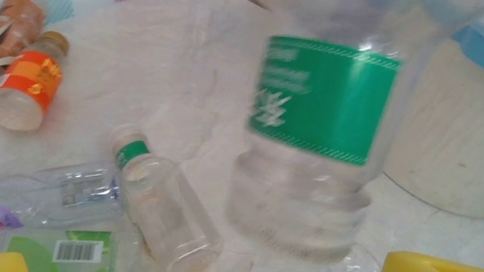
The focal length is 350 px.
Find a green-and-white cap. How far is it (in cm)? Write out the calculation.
Pixel: (132, 150)
Edge pixels: (112, 152), (144, 134)
Size in pixels = sqrt((144 - 112)**2 + (152 - 134)**2) = 37 px
Physical size ~ 3.6 cm
Distance from the camera = focal length * physical size / size in pixels = 350 * 3.6 / 37 = 34.1 cm
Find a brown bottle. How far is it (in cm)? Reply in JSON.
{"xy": [9, 20], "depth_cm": 44.6}
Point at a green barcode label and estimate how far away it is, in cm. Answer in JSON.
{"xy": [67, 267], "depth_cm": 25.0}
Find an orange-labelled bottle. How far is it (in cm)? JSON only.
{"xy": [22, 88], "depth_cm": 36.1}
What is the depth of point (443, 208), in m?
0.410
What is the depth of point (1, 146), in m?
0.382
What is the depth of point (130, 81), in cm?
49.0
